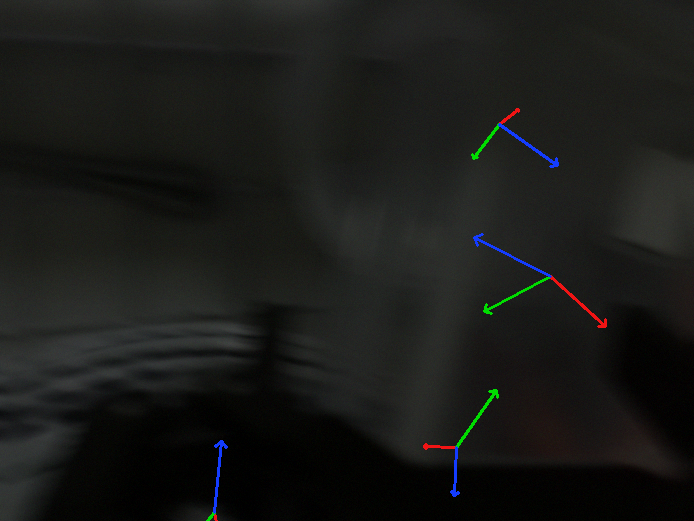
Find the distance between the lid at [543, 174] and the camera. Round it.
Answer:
18 cm
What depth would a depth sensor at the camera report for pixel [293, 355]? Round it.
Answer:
19 cm
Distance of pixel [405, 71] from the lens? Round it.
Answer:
20 cm
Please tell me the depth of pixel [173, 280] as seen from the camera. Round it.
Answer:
20 cm
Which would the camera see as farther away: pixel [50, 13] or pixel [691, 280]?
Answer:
pixel [691, 280]
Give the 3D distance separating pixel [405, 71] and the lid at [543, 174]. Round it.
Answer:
6 cm
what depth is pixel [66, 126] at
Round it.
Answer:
18 cm
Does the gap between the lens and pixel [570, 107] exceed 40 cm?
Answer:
no
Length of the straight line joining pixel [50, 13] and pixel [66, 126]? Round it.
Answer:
3 cm
